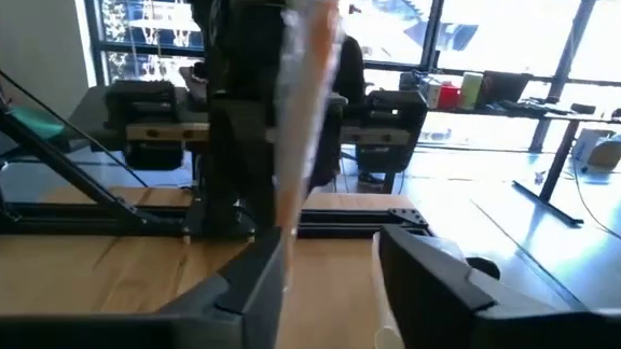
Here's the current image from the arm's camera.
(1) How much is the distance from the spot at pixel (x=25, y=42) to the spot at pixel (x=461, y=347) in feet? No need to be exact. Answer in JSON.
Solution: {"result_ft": 13}
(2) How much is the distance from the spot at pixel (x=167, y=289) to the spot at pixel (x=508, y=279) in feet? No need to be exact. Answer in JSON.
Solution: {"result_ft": 7}
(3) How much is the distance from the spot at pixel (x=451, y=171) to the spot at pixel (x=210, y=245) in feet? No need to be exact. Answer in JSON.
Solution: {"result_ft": 10}
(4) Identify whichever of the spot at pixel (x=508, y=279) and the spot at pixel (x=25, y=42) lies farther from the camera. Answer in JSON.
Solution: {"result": "spot at pixel (x=25, y=42)"}
